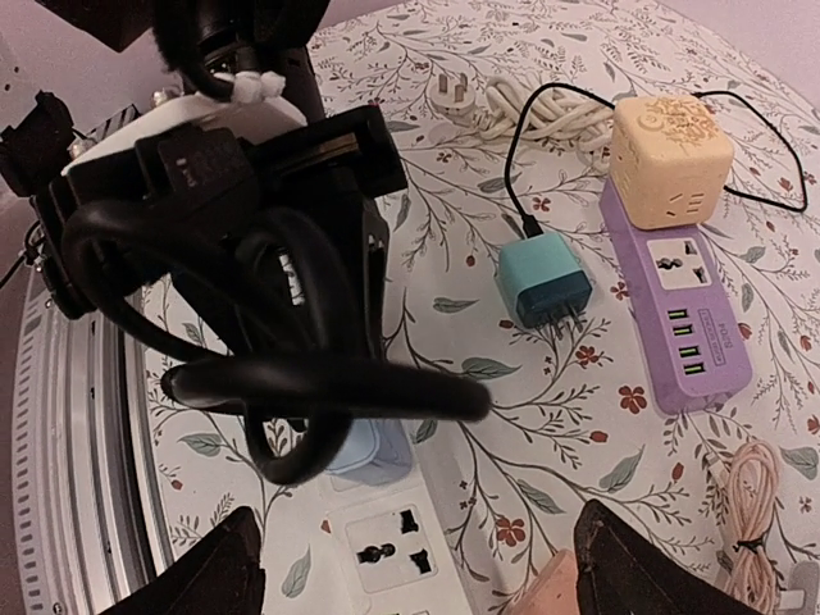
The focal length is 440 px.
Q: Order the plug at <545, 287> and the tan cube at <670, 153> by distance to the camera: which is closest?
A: The tan cube.
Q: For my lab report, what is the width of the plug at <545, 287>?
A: 4.8 cm.
